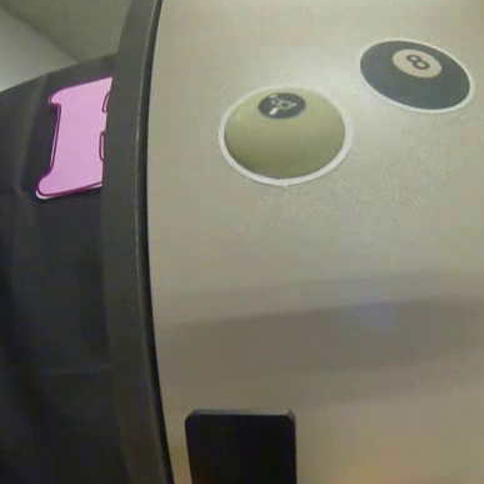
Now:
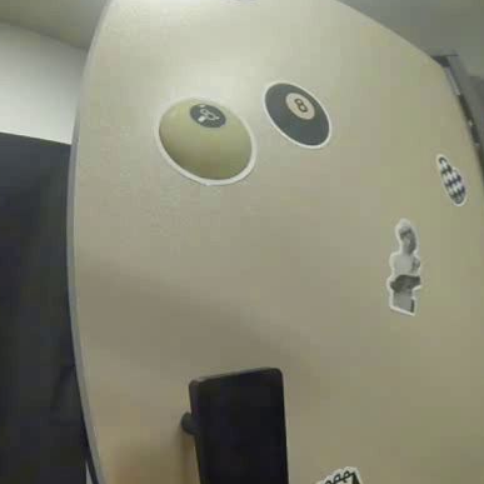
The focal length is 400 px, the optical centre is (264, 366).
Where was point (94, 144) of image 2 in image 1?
moved
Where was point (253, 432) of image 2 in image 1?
moved
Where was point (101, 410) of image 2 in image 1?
moved
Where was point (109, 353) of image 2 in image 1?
moved
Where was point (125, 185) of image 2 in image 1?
moved
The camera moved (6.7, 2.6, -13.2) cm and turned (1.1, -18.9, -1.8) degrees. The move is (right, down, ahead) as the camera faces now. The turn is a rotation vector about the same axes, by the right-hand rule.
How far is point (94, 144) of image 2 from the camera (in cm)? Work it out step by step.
In image 1: it moved, so can't triangulate
Depth by eye ≈ 11.7 cm
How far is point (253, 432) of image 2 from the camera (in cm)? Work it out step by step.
In image 1: it moved, so can't triangulate
Depth by eye ≈ 12.2 cm
